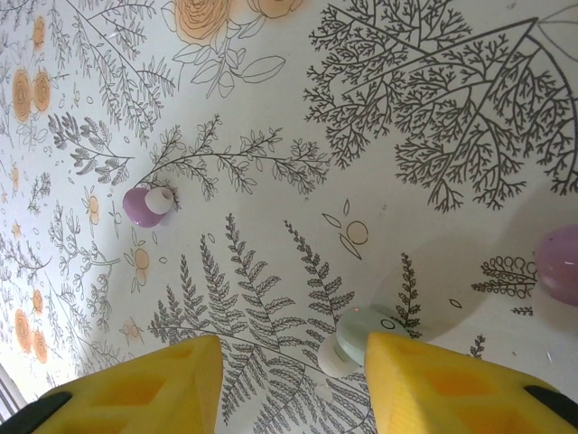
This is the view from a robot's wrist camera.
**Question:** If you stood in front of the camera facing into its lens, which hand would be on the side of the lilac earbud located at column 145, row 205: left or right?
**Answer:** Right

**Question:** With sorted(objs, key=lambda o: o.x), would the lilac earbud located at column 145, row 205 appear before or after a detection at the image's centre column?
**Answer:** Before

